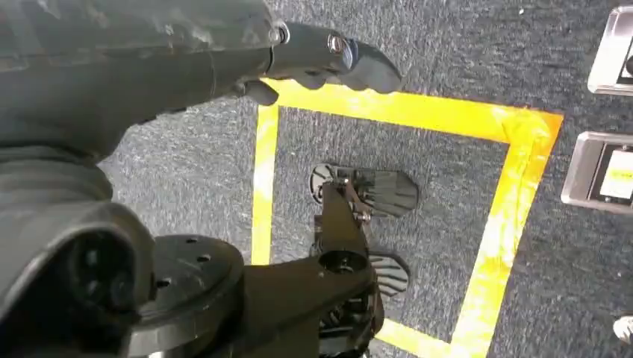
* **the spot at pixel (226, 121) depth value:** 75.1 centimeters
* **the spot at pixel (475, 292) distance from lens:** 57.2 centimeters
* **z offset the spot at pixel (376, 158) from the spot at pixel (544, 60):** 14.8 centimeters
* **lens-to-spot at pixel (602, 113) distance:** 43.9 centimeters
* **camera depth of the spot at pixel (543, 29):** 44.6 centimeters
